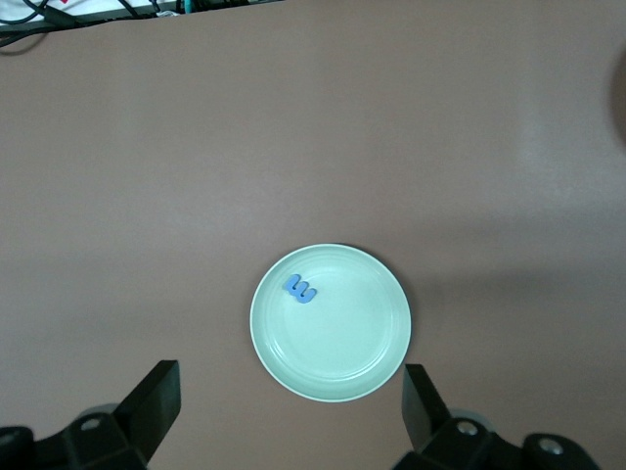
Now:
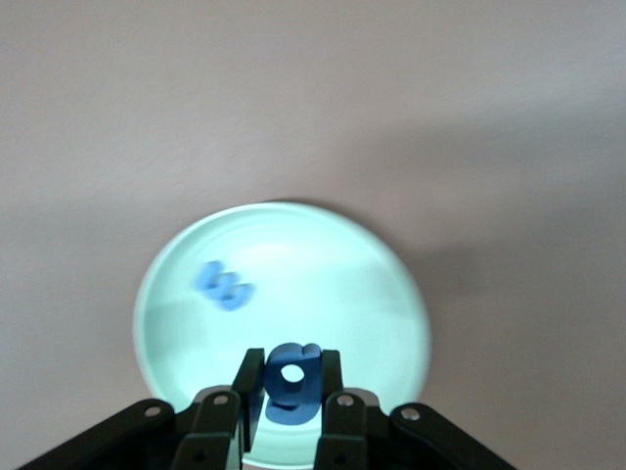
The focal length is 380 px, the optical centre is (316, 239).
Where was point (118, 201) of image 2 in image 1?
[248, 235]
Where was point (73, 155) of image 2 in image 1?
[228, 208]
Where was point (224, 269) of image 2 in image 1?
[301, 279]
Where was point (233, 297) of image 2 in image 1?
[305, 295]
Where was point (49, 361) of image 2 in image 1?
[186, 326]
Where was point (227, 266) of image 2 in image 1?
[303, 278]
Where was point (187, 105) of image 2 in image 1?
[295, 189]
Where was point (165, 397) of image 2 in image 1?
[260, 349]
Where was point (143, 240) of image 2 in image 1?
[258, 258]
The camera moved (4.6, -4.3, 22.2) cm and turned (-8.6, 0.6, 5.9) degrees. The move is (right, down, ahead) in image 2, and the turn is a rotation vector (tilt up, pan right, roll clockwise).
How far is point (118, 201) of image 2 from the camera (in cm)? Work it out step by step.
Match in image 1: (248, 235)
Lens distortion: small
Without the rotation = (248, 235) rotated by (8.6, -0.6, -5.9) degrees = (240, 185)
Disparity in x = 240 - 118 = 122 px
Pixels from centre = 240 - 316 = -76 px
Depth = (focal length · move right - pixels from centre · move ahead) / disparity = (380 · 4.6 - (-76) · 22.2) / 122 = (1748 - (-1687.2)) / 122 = 3435.2 / 122 = 28.2 cm
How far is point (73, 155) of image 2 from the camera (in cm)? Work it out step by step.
Match in image 1: (228, 208)
Lens distortion: small
Without the rotation = (228, 208) rotated by (8.6, -0.6, -5.9) degrees = (216, 159)
Disparity in x = 216 - 73 = 143 px
Pixels from centre = 216 - 316 = -100 px
Depth = (focal length · move right - pixels from centre · move ahead) / disparity = (380 · 4.6 - (-100) · 22.2) / 143 = (1748 - (-2220)) / 143 = 3968 / 143 = 27.7 cm
